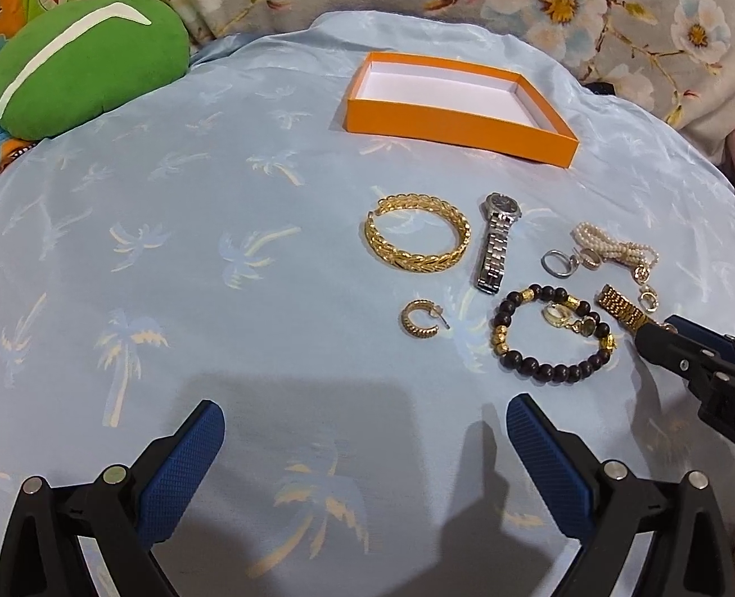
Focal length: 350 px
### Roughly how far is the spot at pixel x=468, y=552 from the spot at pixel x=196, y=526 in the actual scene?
~91 millimeters.

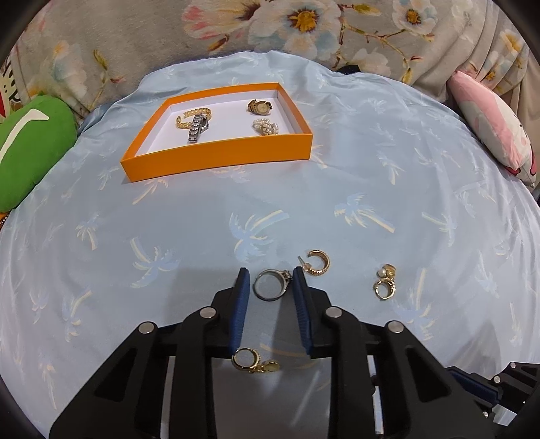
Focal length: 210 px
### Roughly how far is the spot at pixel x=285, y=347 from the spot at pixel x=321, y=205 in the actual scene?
~112 millimeters.

